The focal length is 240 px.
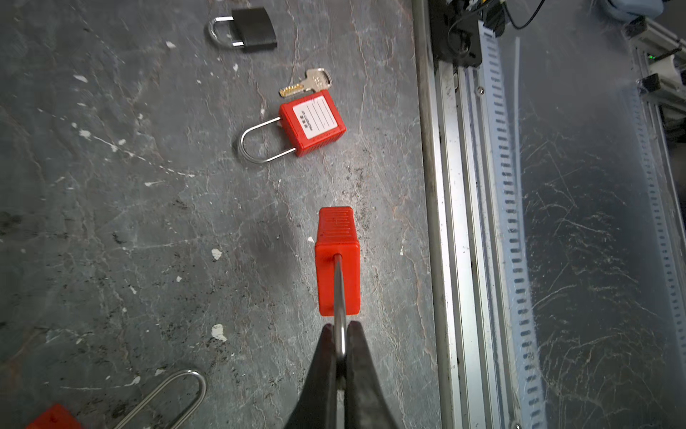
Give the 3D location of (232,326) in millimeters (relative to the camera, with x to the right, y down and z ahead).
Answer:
(-80, 84, 175)

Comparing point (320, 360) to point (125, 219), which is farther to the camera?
point (125, 219)

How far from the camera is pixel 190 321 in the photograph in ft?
0.55

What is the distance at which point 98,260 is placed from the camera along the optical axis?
154 millimetres

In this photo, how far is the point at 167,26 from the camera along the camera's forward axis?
0.617 feet

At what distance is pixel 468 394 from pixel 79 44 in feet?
1.39

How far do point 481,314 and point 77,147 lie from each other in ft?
1.21

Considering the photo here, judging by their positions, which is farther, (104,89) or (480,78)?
(480,78)

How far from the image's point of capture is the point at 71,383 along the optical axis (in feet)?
0.47

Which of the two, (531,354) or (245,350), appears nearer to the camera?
(245,350)

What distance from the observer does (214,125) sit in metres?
0.19

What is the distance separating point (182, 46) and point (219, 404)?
25.1cm

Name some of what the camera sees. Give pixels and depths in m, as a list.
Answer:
- red padlock [337,260]: 0.105 m

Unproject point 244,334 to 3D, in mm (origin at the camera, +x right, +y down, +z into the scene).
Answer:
(-72, 91, 177)

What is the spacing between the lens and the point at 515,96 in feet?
1.07

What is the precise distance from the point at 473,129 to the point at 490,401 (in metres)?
0.28

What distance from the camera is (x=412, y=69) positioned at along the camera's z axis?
271 mm

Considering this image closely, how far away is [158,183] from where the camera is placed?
6.75 inches
